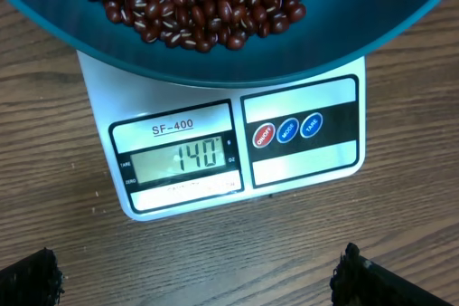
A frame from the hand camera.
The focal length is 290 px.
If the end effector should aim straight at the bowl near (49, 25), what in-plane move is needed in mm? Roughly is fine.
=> In its own frame, the gripper should go toward the bowl near (49, 25) by 39 millimetres to the left and 71 millimetres up.
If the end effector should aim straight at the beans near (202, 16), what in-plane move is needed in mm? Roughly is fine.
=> In its own frame, the gripper should go toward the beans near (202, 16) by 0 millimetres to the right and 74 millimetres up.
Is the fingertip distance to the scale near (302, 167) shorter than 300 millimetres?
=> Yes
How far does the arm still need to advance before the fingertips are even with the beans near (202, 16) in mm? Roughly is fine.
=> The forward offset of the beans near (202, 16) from the gripper's fingertips along the approach axis is 72 millimetres.
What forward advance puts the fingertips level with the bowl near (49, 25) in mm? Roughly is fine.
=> Moving straight along its axis, the tool tip reaches the level of the bowl near (49, 25) after 12 millimetres.
